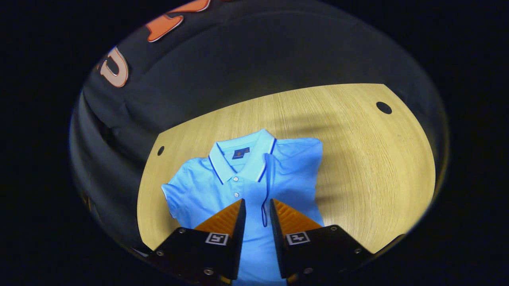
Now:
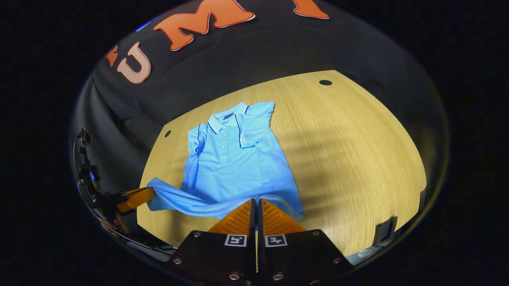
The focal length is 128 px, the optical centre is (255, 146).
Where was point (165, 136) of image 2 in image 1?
[158, 153]
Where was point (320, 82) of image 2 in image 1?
[378, 105]
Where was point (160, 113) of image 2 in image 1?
[152, 121]
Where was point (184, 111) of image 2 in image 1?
[180, 121]
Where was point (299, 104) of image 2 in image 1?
[359, 150]
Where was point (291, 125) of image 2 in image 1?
[346, 198]
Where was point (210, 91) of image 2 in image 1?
[213, 97]
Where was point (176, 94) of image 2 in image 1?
[165, 101]
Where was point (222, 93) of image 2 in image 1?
[231, 100]
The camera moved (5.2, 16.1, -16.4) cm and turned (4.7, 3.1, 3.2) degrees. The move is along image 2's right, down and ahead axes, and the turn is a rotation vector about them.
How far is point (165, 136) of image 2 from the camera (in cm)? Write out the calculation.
In image 1: (158, 153)
Lens distortion: too large to triangulate
Estimated depth ≈ 58.1 cm
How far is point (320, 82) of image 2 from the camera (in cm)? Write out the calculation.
In image 1: (378, 105)
Lens distortion: too large to triangulate
Estimated depth ≈ 39.2 cm
